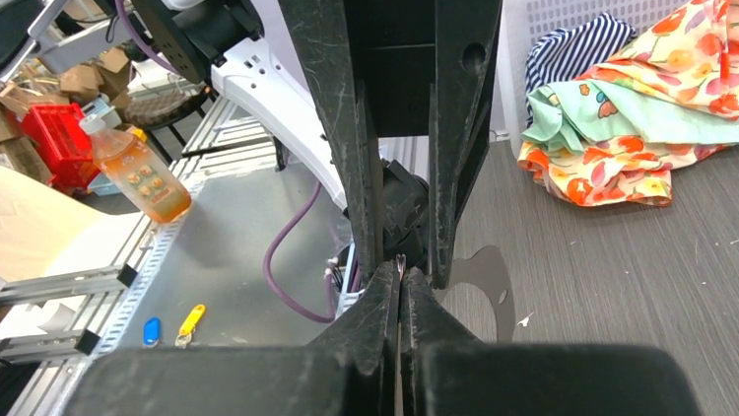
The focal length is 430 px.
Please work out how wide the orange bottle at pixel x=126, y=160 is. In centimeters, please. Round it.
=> 8
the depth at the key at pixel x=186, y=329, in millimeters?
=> 578
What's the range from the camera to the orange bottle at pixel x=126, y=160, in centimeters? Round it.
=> 66
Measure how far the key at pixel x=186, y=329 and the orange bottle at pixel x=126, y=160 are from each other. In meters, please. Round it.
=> 0.30
